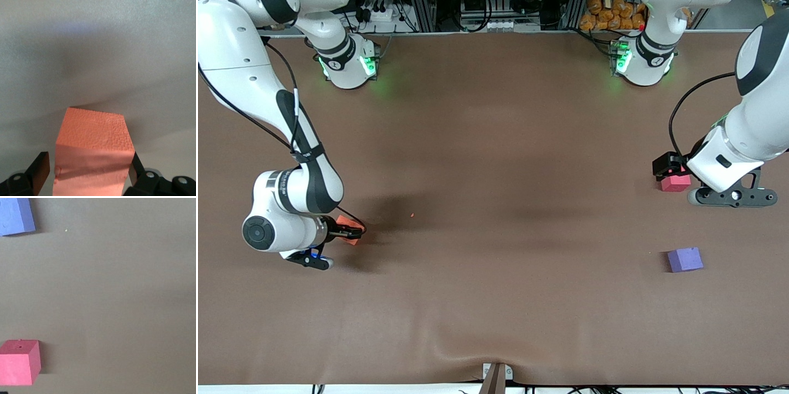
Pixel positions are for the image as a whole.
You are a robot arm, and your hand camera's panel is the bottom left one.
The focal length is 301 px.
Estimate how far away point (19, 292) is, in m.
0.54
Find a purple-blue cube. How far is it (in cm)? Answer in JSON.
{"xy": [5, 214], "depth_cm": 44.6}
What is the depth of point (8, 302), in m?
0.54
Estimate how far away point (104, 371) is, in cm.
57.0
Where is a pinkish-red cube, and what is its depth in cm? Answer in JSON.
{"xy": [18, 364], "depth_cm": 50.8}
